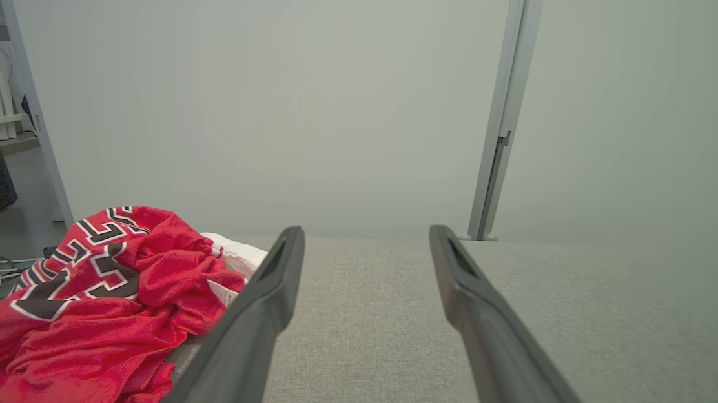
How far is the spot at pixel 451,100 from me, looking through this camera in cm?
~68.3 cm.

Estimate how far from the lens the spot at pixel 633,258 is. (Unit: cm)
~45.2 cm.

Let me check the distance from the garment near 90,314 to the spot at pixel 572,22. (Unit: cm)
~88.2 cm.

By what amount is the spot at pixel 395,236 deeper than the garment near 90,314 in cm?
~56.1 cm.

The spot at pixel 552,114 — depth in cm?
~70.0 cm.

